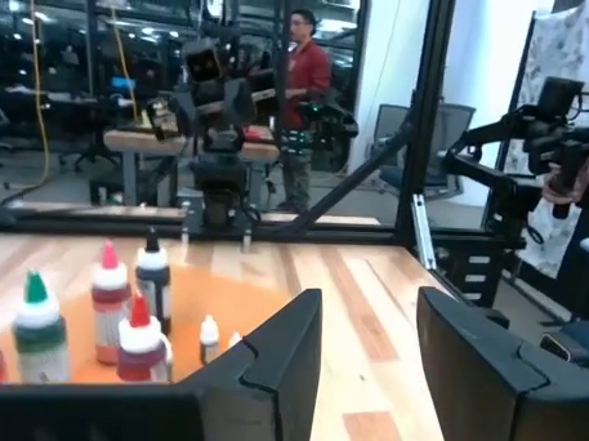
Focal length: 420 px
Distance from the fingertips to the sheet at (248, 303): 382 mm.
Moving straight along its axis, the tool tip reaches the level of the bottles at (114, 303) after 246 mm.
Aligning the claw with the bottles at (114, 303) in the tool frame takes 218 mm to the left and 136 mm down.
